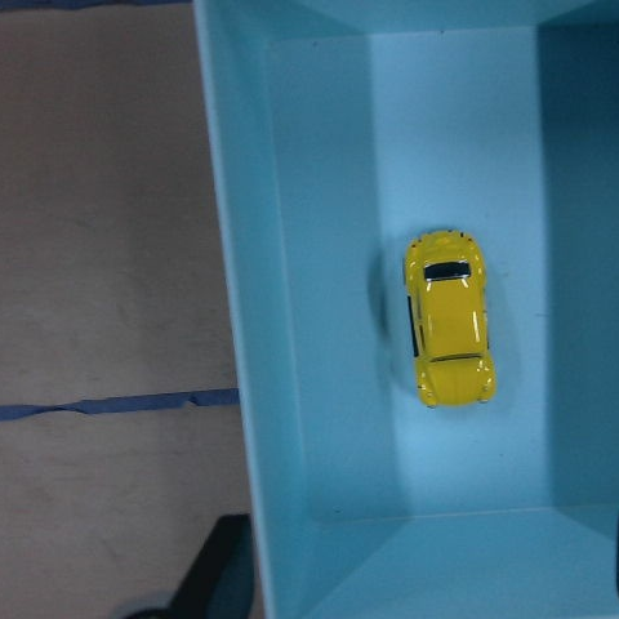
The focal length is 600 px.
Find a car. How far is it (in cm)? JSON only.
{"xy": [445, 277], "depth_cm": 33.0}
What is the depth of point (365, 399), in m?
0.377
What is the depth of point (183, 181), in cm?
35.4
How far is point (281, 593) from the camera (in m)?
0.305
